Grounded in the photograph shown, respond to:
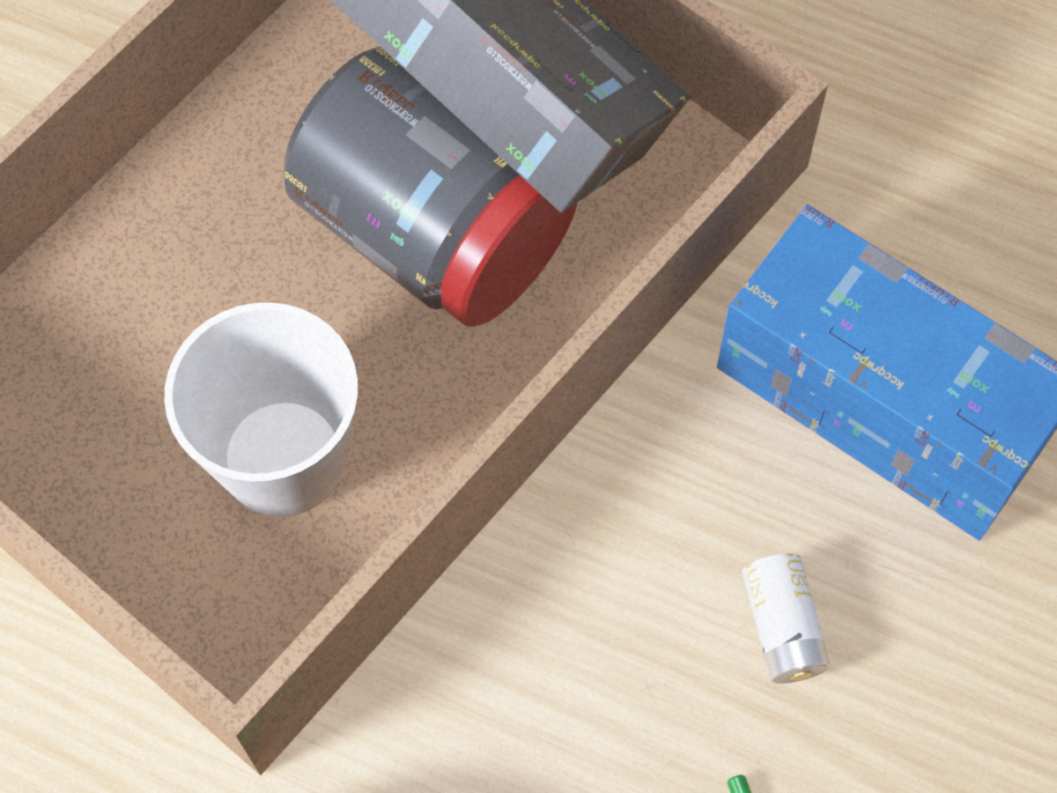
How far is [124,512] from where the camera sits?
35.51 inches

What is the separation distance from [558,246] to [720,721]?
227 millimetres

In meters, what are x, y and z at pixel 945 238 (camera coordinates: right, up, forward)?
(0.195, 0.074, 0.954)

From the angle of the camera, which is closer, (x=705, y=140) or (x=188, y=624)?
(x=188, y=624)

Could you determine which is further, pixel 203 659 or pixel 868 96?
pixel 868 96

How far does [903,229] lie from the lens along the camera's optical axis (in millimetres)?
956

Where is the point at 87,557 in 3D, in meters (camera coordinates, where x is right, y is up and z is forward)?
(-0.193, -0.070, 0.894)

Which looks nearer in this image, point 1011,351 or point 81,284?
point 1011,351

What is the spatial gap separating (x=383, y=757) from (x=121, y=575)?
14.1 cm

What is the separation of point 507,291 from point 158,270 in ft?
0.546

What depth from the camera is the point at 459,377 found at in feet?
3.036

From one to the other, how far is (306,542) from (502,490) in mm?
90

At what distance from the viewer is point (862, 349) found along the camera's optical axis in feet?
2.813

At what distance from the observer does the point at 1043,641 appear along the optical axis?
2.887 feet

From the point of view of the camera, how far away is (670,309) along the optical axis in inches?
36.49

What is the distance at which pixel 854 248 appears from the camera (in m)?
0.875

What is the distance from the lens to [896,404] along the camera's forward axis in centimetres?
84.8
